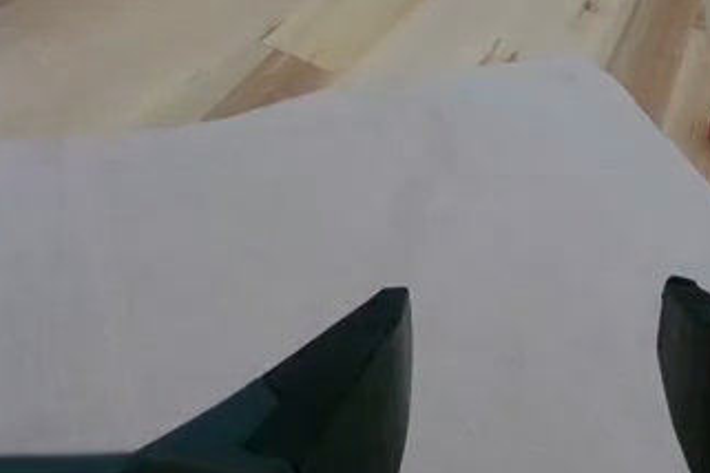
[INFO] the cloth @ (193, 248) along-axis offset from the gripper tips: 10 centimetres
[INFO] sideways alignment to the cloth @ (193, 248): 9 centimetres to the left
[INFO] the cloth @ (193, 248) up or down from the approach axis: down
